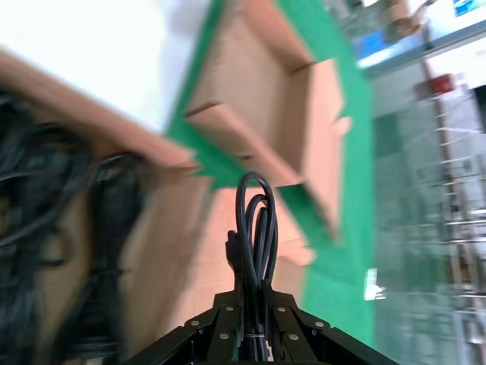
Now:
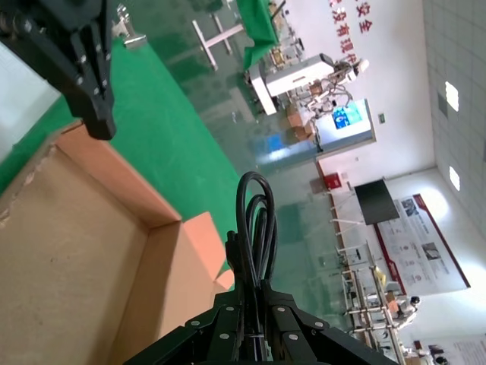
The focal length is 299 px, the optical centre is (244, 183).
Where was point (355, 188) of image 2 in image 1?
[476, 90]
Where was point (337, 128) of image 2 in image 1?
[456, 15]
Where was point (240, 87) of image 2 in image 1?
out of view
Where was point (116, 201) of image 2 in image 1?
[267, 50]
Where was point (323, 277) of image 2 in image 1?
[421, 190]
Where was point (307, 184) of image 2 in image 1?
[410, 89]
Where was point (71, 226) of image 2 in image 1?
[247, 60]
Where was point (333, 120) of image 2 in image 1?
[452, 5]
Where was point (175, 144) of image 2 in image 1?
[297, 14]
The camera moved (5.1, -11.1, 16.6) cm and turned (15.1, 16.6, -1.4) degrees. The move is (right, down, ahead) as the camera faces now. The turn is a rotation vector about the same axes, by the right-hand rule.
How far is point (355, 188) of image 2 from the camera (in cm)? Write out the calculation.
Same point in image 1: (476, 90)
Lens distortion: small
Corrected for the turn = (476, 90) rotated by (-15.1, -16.6, 1.4) degrees = (355, 183)
Shift in y = 183 − 188 = -5 px, too small to triangulate
Depth by eye ≈ 618.7 cm
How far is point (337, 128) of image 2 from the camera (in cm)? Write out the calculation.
Same point in image 1: (456, 15)
Lens distortion: small
Corrected for the turn = (456, 15) rotated by (-15.1, -16.6, 1.4) degrees = (335, 125)
Shift in y = 125 − 128 = -3 px, too small to triangulate
Depth by eye ≈ 608.2 cm
